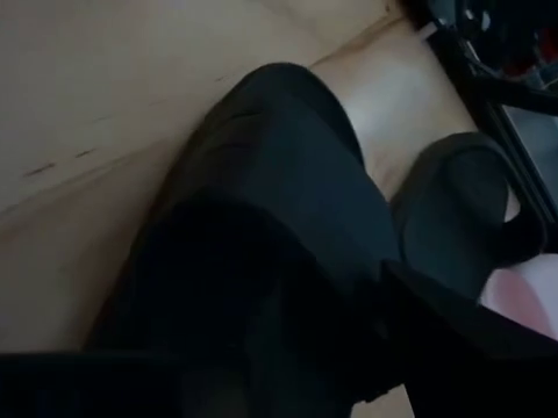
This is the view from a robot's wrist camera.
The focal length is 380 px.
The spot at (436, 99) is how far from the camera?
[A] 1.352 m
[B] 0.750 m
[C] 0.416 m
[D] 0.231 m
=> C
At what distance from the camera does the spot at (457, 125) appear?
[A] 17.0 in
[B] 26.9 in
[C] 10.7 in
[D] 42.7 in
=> A
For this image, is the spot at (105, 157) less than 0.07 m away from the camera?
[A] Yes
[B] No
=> B
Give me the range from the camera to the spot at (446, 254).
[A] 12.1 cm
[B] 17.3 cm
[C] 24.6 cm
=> C
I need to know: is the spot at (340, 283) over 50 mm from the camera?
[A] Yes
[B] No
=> A
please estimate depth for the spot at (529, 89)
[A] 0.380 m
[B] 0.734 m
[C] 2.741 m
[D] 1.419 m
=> A
